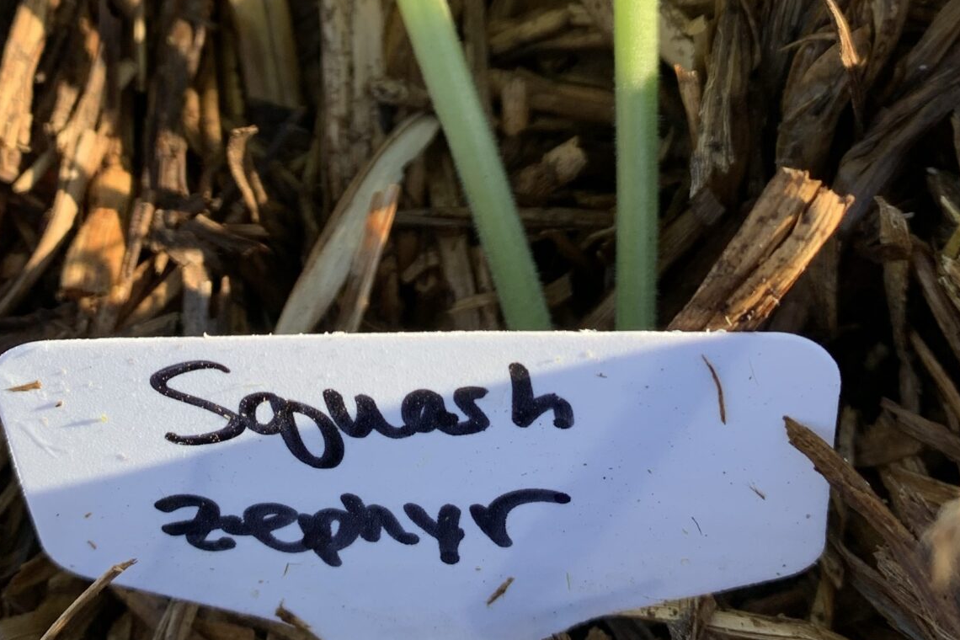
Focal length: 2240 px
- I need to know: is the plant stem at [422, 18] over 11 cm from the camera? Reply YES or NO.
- YES
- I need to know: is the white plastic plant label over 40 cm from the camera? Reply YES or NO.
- NO
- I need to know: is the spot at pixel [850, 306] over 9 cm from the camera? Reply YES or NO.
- YES
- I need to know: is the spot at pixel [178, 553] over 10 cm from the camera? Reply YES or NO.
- YES
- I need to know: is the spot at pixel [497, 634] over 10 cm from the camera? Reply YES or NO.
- YES
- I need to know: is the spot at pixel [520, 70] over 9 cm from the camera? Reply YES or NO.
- YES
